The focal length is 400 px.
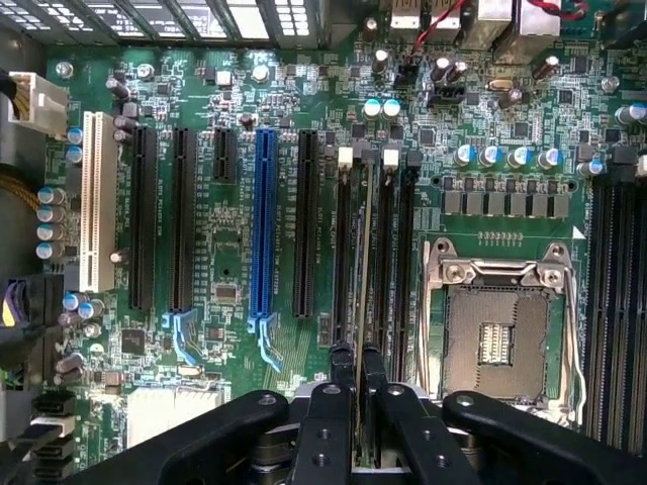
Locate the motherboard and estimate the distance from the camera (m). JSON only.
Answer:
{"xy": [232, 231], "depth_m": 0.200}

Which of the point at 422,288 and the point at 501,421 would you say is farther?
the point at 422,288

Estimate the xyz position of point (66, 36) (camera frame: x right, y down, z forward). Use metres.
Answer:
(-0.125, -0.103, 0.192)

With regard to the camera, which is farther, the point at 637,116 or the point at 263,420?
the point at 637,116

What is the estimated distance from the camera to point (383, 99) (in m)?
0.20

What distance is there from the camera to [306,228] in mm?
192

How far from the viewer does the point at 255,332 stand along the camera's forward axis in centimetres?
19.9

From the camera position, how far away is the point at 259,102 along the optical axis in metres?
0.20

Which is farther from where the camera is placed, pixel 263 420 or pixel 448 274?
pixel 448 274

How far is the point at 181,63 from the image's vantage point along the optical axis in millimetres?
198

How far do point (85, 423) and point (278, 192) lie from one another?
0.16m

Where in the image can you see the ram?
[363,263]

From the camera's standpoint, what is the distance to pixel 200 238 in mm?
200

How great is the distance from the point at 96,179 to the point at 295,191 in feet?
0.31

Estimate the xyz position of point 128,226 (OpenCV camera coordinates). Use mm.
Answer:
(-98, -10, 201)

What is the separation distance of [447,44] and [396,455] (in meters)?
0.18

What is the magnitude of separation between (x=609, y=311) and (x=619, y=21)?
0.14 meters

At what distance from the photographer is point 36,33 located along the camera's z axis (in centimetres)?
18.9

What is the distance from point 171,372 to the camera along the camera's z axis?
0.664 ft
